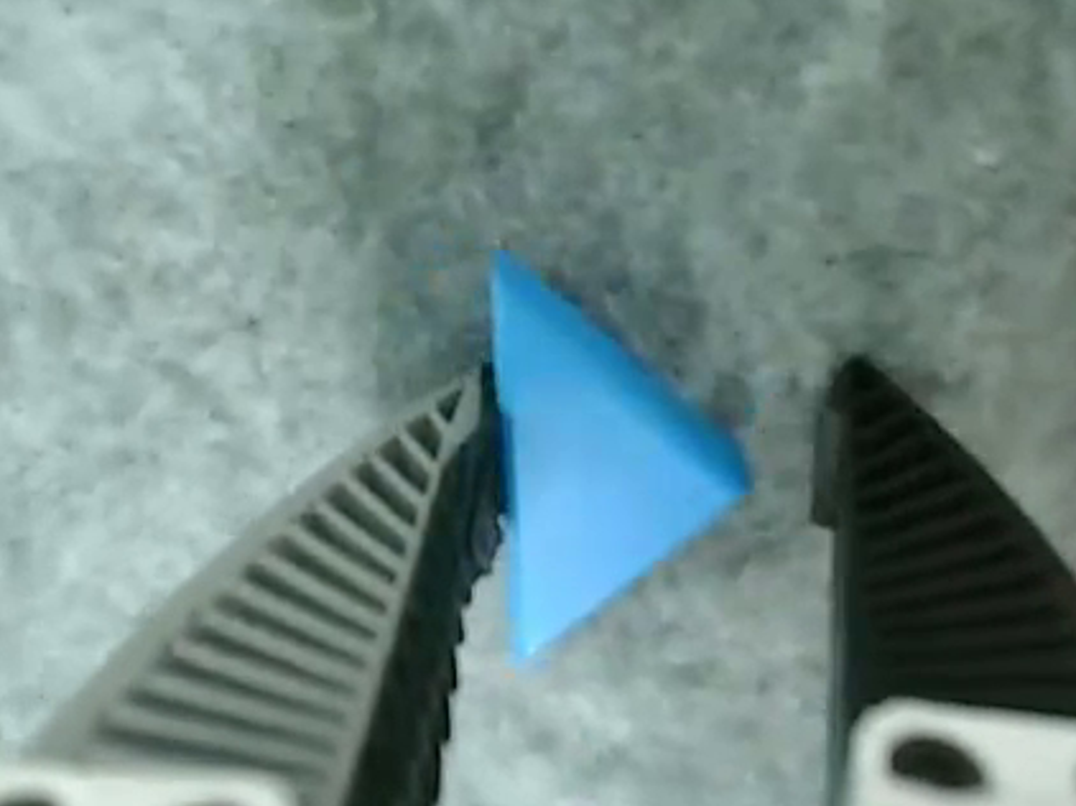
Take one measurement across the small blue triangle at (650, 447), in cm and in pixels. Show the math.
True span ≈ 2.4 cm
Edges: (506, 456), (738, 442)
Apparent span = sqrt((738 - 506)^2 + (456 - 442)^2) = 232 px
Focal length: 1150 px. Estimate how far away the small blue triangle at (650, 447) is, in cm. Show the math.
Depth = focal length * true span / apparent span = 1150 * 2.4 / 232 = 11.9 cm
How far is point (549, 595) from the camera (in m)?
0.119
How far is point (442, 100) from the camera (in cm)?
10.7
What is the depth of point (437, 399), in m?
0.114
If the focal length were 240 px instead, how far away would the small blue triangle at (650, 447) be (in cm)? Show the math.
Depth = focal length * true span / apparent span = 240 * 2.4 / 232 = 2.5 cm
